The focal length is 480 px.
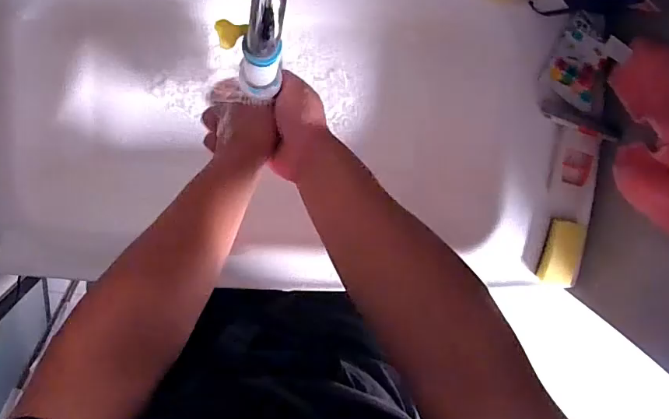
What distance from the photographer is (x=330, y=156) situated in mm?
474

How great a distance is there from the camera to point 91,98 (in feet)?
1.965

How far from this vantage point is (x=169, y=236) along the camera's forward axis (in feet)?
1.255

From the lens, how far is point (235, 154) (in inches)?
18.50

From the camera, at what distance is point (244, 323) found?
1.744 feet

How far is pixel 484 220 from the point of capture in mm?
653

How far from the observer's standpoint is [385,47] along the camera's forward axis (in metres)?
0.648

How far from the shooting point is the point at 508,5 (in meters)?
0.564

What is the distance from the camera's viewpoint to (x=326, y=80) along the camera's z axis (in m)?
0.683
